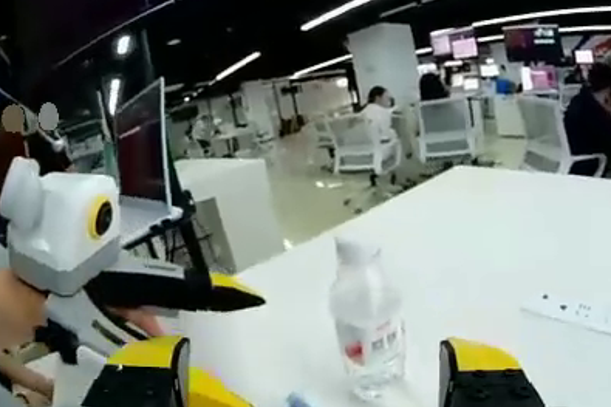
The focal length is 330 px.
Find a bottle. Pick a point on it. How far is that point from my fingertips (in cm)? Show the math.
Where the fingertips would meet: pixel (336, 332), depth: about 12.8 cm
Bottle: pixel (365, 302), depth: about 23.6 cm
Ahead = object depth - fingertip depth = 23.6 - 12.8 = 10.8 cm
Right of the fingertips: about 3.1 cm
Down from the fingertips: about 2.3 cm
Straight-line distance = sqrt(ahead^2 + right^2 + down^2) = sqrt(10.8^2 + 3.1^2 + 2.3^2) = 11.5 cm
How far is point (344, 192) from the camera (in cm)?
374.9
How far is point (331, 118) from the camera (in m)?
3.009
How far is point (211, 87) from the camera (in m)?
4.968
